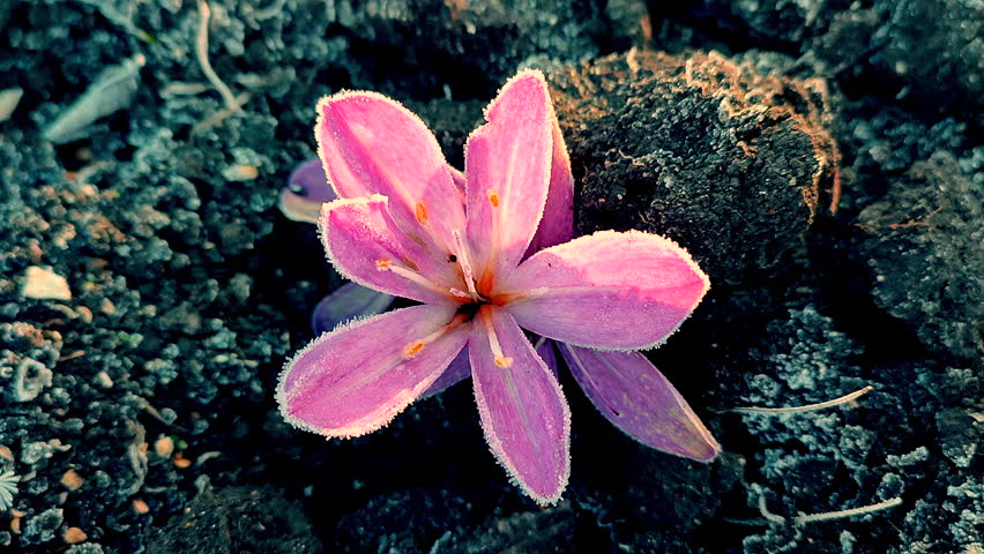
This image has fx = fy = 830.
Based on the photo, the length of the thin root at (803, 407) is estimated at 0.7 in.
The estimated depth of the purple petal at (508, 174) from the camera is 3.6 in.
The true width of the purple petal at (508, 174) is 0.4 in.
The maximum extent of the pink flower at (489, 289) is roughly 2.1 in.
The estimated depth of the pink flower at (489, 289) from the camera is 3.8 in.
